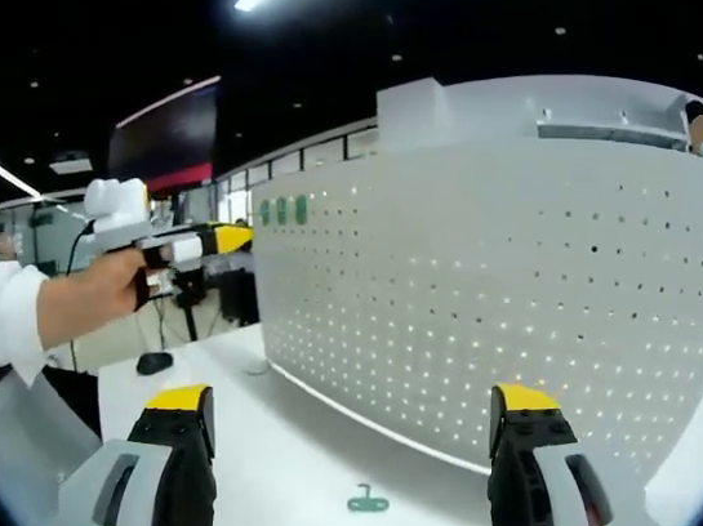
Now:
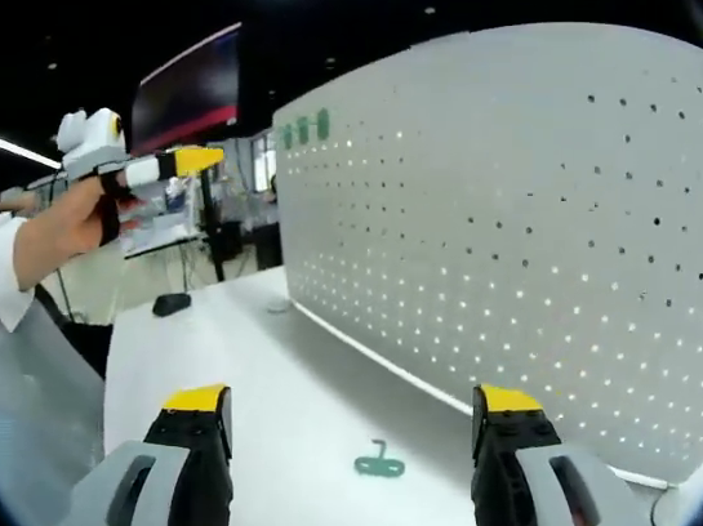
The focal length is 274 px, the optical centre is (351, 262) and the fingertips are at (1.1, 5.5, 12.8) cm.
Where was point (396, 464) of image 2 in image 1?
[382, 501]
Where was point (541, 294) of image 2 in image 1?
[517, 349]
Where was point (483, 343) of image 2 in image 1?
[468, 392]
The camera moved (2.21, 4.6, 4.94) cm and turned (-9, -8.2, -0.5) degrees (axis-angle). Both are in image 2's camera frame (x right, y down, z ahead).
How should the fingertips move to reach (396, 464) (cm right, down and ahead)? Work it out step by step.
In image 1: (382, 501)
Lens distortion: too large to triangulate
Estimated depth ≈ 18.1 cm
Right of the camera ≈ 3.8 cm
Down from the camera ≈ 16.9 cm
Offset = (right, down, depth) - fingertips = (3.8, 16.9, 18.1) - (1.1, 5.5, 12.8) = (2.7, 11.4, 5.3) cm
Between the fingers? no
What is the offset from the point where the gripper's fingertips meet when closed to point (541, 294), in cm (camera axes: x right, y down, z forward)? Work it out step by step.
In image 1: (517, 349)
Lens distortion: too large to triangulate
Estimated depth ≈ 17.2 cm
Right of the camera ≈ 14.5 cm
Down from the camera ≈ 2.5 cm
Offset = (right, down, depth) - fingertips = (14.5, 2.5, 17.2) - (1.1, 5.5, 12.8) = (13.4, -3.0, 4.4) cm
Between the fingers? no
